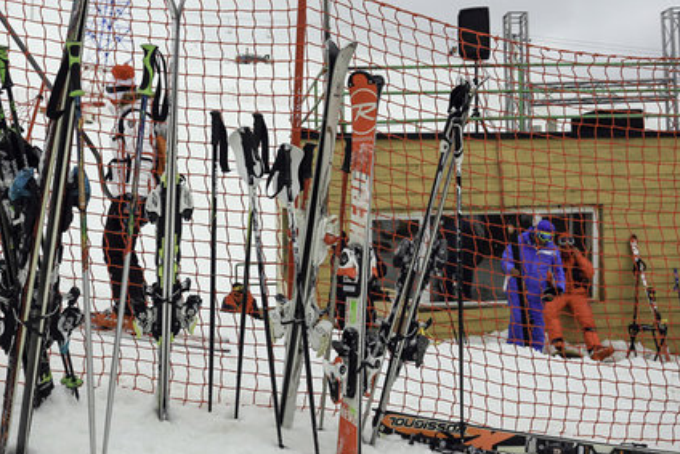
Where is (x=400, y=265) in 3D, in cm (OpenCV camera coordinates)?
(29, 19, 317)

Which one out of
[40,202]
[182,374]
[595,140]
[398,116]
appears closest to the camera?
[40,202]

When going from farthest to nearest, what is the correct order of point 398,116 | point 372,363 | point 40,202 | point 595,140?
1. point 398,116
2. point 595,140
3. point 372,363
4. point 40,202

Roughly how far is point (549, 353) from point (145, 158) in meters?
3.59

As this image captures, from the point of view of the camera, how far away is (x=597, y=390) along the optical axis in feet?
15.3

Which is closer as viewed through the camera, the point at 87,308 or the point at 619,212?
the point at 87,308

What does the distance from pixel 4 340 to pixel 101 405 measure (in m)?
0.66

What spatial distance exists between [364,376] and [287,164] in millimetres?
1046

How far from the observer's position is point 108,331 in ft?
14.0

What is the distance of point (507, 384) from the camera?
422cm

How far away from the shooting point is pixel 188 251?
10.1m

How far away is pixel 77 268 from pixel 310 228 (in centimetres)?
728

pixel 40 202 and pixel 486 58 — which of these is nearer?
pixel 40 202

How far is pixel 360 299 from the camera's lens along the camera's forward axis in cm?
282

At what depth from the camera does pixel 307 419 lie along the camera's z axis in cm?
320

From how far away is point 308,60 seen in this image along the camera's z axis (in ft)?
11.3

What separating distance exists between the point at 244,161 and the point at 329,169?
0.39m

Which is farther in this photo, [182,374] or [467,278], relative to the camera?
[467,278]

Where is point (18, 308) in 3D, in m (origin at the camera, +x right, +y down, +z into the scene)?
(-1.26, 0.32, 2.40)

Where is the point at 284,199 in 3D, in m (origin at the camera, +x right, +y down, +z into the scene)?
(-0.25, -0.12, 2.81)

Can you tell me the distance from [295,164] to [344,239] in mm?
578

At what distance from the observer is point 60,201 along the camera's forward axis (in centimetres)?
235

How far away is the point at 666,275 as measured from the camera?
664 centimetres
